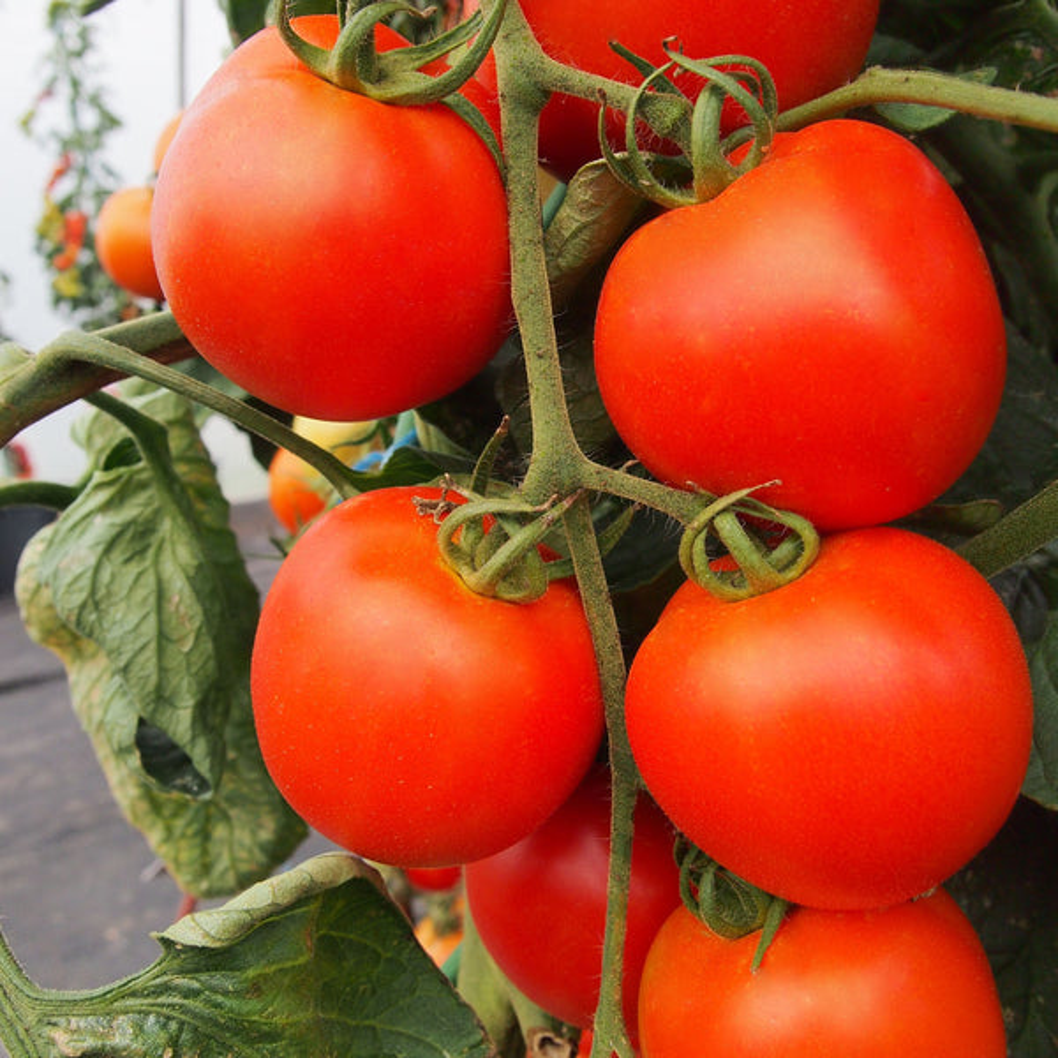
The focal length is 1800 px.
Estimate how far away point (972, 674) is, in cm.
30.6
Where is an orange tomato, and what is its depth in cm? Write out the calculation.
Pixel: (127, 242)
Edges: (120, 189), (138, 295)
Size in the image = √((138 - 120)² + (295 - 189)²) = 108 px
True size ≈ 5.0 cm
Depth = focal length × true size / size in the image = 1800 × 5.0 / 108 = 83.3 cm
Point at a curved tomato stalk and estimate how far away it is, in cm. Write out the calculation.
Pixel: (700, 129)
Edges: (623, 182), (769, 74)
Size in the image = √((769 - 623)² + (182 - 74)²) = 182 px
True size ≈ 3.2 cm
Depth = focal length × true size / size in the image = 1800 × 3.2 / 182 = 31.6 cm
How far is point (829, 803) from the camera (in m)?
0.304
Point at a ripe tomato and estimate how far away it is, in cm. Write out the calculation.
Pixel: (808, 334)
Edges: (603, 394), (991, 281)
Size in the image = √((991 - 603)² + (394 - 281)²) = 404 px
True size ≈ 7.0 cm
Depth = focal length × true size / size in the image = 1800 × 7.0 / 404 = 31.2 cm
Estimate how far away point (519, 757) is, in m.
0.332
